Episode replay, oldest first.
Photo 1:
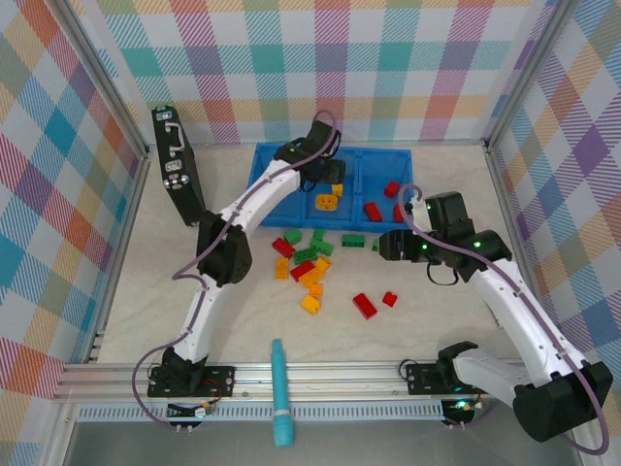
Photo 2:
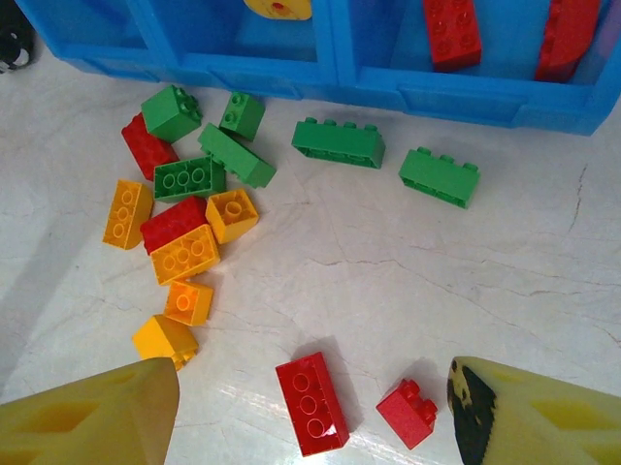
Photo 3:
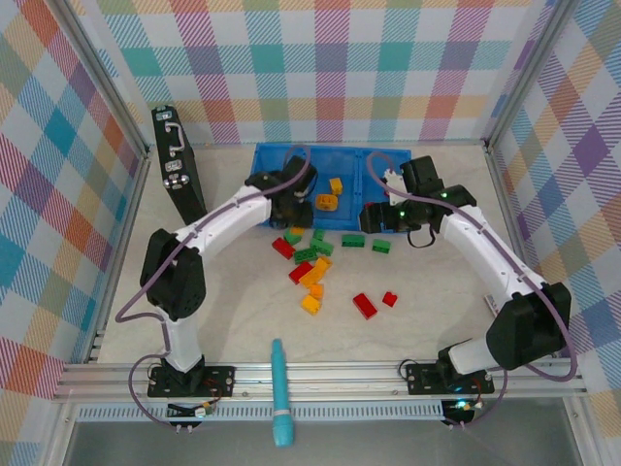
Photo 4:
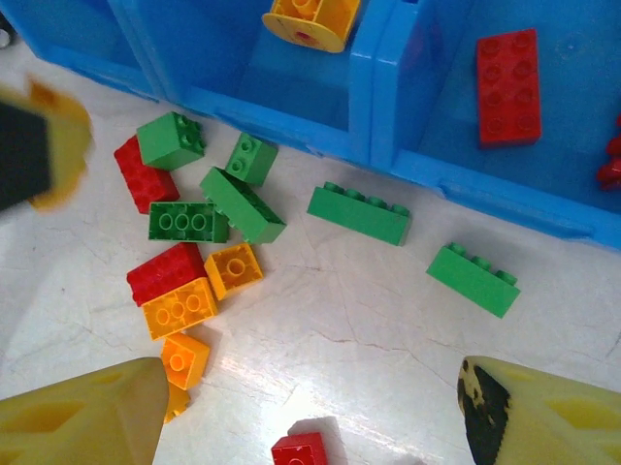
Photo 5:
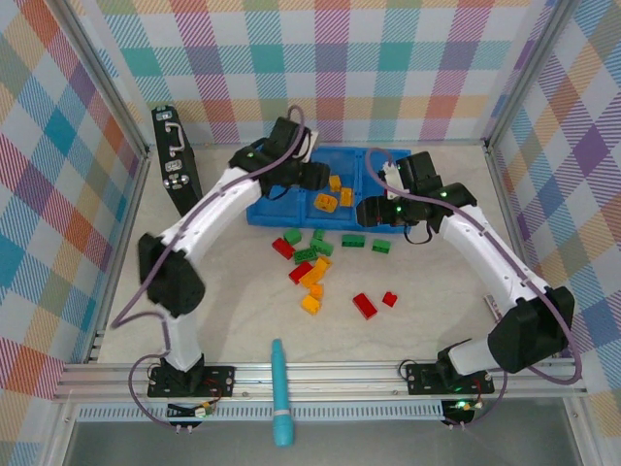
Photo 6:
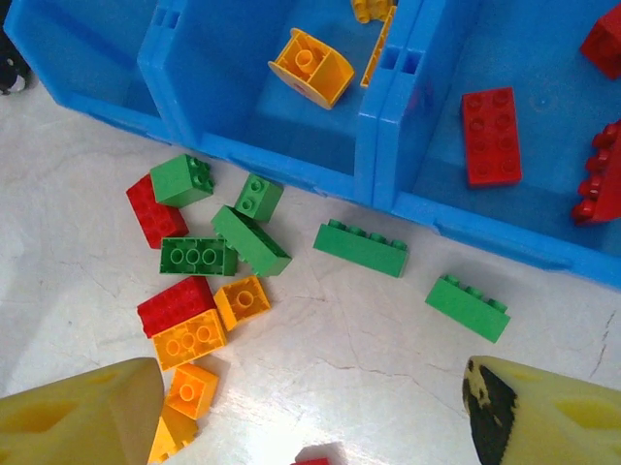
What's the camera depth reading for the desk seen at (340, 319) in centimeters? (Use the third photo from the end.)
About 27.5 cm.
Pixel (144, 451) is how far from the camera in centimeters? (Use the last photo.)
8.5 cm, roughly.
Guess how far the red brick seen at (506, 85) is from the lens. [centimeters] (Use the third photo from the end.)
Estimated at 22.2 cm.
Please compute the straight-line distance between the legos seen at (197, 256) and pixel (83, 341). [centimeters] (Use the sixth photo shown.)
Estimated: 16.1 cm.
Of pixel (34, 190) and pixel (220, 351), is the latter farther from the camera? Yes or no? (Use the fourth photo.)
Yes
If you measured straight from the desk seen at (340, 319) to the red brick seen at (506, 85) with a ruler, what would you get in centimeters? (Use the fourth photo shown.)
It's about 18.4 cm.
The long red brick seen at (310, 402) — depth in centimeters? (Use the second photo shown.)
The long red brick seen at (310, 402) sits about 26.9 cm away.
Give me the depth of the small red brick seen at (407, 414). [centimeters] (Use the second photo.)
It's 23.5 cm away.
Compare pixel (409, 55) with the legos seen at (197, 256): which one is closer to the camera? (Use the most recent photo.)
It looks like pixel (409, 55) is nearer.
